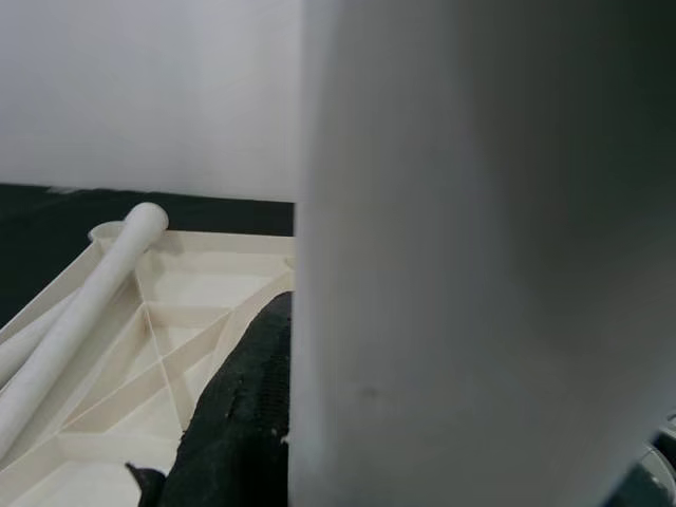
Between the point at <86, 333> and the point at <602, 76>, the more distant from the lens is the point at <86, 333>.
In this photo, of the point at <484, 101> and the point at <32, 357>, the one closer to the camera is the point at <484, 101>.
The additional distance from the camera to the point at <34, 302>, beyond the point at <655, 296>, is 322 mm.
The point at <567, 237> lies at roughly 108 mm from the camera.
